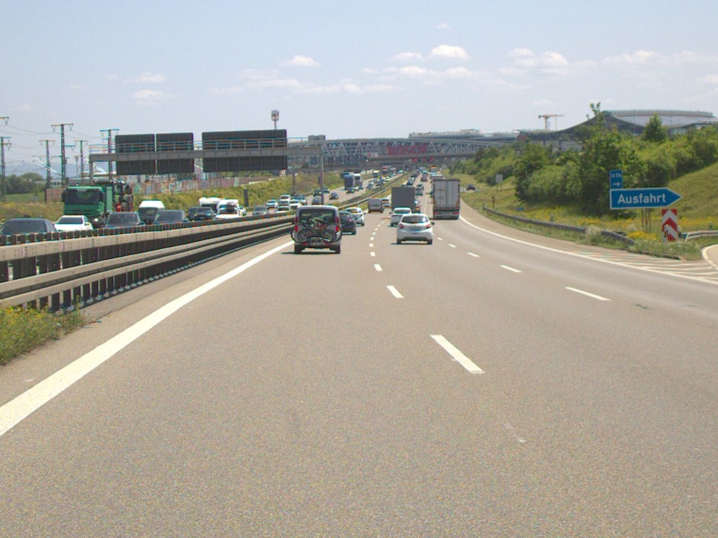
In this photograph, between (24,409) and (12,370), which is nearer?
(24,409)

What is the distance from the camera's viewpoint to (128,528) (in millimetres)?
10042

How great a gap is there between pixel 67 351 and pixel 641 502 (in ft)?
40.5

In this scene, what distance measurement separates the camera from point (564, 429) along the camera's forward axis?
14834 millimetres

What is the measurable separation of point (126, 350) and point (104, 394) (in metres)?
5.45

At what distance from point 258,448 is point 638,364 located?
8.82 meters

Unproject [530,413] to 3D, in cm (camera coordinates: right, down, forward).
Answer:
(134, 112, 1599)

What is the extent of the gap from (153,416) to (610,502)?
17.1 feet

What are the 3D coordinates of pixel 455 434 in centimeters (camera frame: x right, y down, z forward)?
(68, 116, 1433)

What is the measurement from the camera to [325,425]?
48.9ft

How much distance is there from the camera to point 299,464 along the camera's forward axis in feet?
41.2

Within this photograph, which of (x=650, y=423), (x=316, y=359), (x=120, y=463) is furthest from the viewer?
(x=316, y=359)

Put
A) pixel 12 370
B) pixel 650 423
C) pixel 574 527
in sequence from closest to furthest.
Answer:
1. pixel 574 527
2. pixel 650 423
3. pixel 12 370

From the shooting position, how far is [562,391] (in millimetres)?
18031

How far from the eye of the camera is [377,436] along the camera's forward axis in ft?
46.6

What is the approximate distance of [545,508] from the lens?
10.8 metres

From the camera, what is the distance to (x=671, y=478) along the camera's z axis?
12.1 m

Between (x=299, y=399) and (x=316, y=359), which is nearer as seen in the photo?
(x=299, y=399)

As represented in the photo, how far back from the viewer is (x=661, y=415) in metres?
16.0

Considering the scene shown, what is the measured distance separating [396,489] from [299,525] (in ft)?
4.74

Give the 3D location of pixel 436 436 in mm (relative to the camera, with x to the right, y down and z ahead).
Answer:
(539, 1165, 14247)

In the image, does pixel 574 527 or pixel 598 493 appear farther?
pixel 598 493

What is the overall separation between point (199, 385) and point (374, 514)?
7868mm
